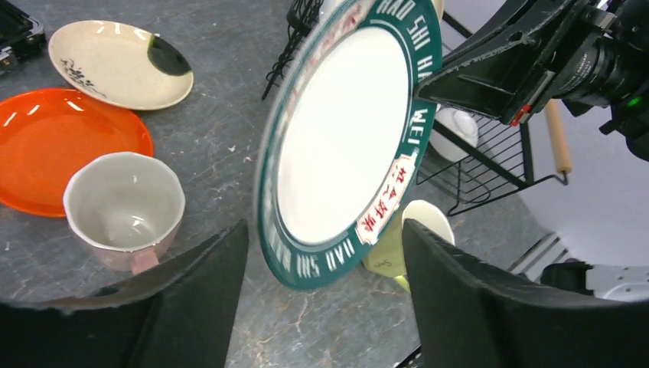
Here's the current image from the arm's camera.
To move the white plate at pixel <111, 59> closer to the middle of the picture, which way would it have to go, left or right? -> right
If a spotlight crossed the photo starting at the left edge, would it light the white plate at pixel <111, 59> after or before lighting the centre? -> before
